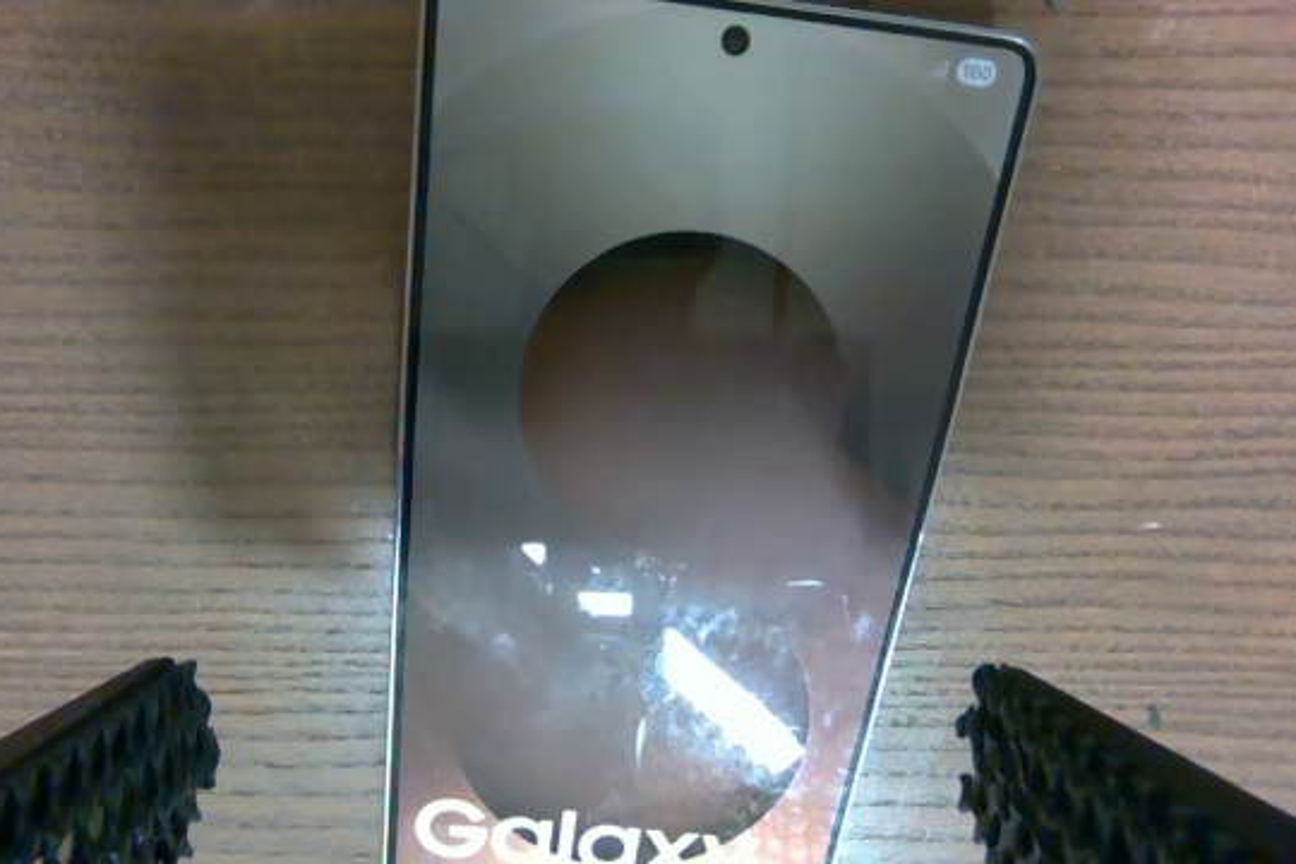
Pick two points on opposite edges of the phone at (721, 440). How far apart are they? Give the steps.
Real span ≈ 7.7 cm
Edges: (403, 422), (942, 453)
Apparent span = sqrt((942 - 403)^2 + (453 - 422)^2) = 540 px
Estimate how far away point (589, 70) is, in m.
0.095
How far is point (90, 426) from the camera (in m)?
0.115
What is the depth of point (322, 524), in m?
0.121
